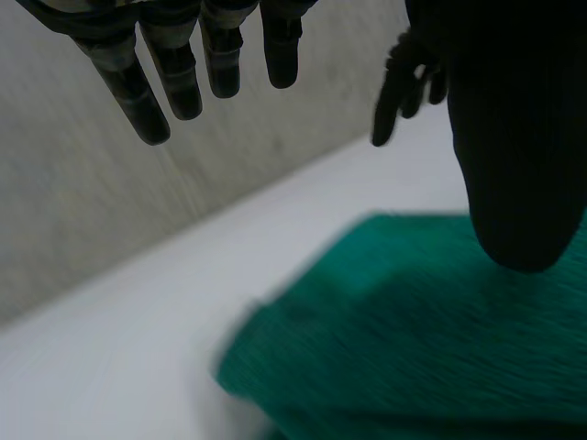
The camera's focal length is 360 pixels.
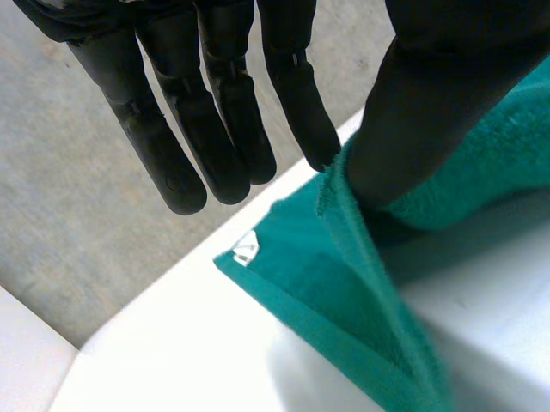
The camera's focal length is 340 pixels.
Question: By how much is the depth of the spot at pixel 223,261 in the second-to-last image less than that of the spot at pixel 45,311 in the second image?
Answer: 10.0 cm

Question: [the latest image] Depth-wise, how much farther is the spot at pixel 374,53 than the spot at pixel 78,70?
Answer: 14.2 cm

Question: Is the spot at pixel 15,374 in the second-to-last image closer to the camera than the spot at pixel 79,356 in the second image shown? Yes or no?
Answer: Yes

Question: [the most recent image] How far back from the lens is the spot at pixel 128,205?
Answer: 60.9 cm

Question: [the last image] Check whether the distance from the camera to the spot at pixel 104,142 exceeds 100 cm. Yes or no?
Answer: No

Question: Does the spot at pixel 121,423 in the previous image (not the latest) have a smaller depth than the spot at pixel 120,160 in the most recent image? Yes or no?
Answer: Yes

